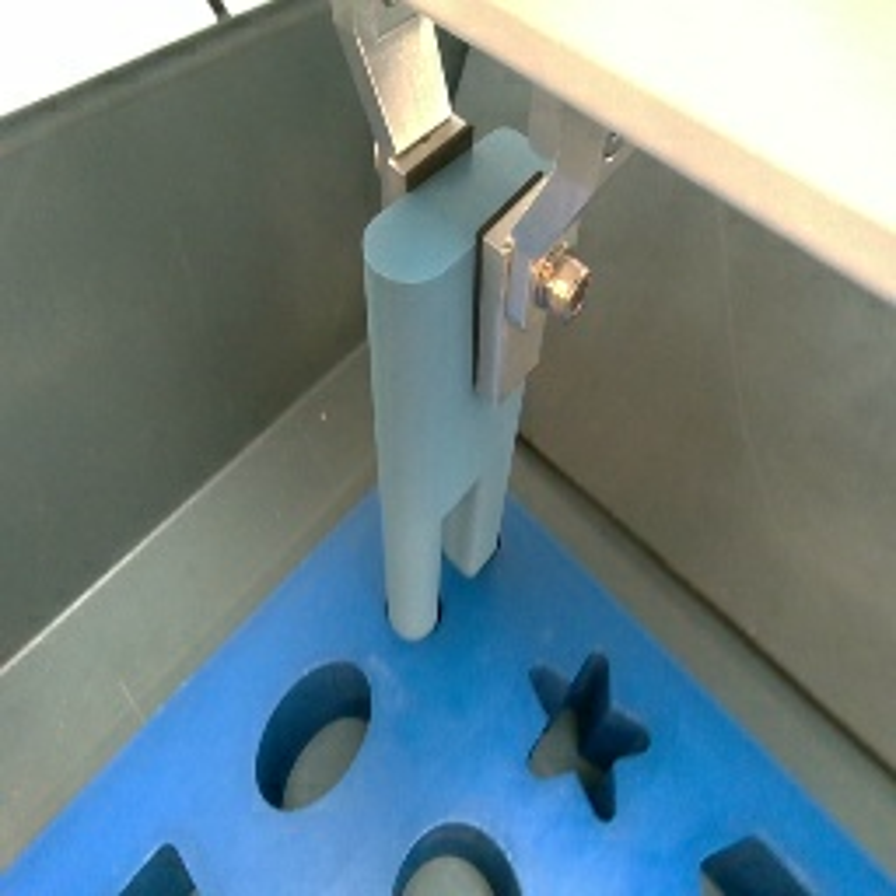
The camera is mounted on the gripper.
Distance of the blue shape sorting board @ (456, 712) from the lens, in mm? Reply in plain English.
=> Measured from the camera, the blue shape sorting board @ (456, 712) is 203mm away.
